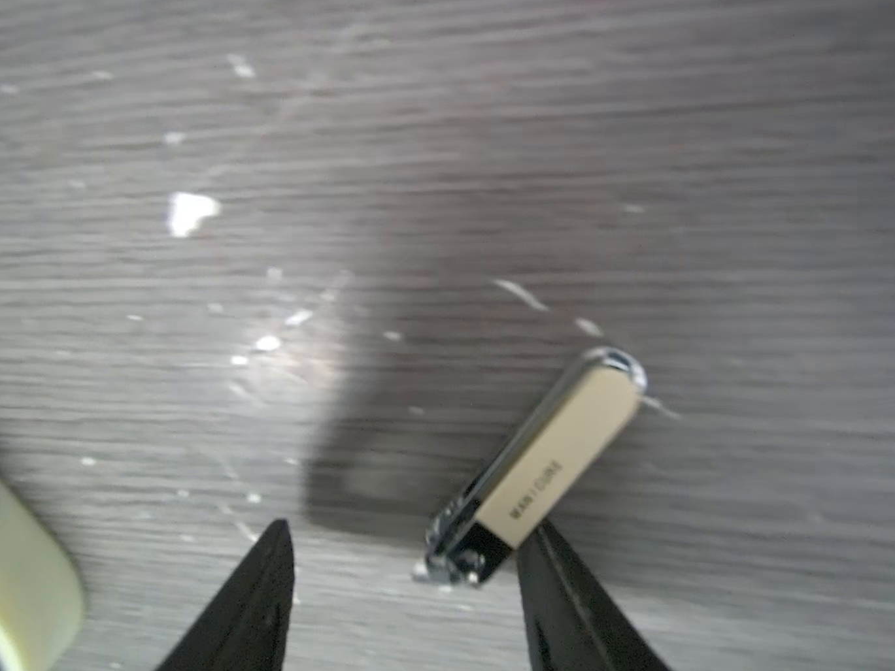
> how far sideways is the small clipper at x=589, y=406 from the tool tip
(in centimeters)
It comes to 3.0 centimetres to the right.
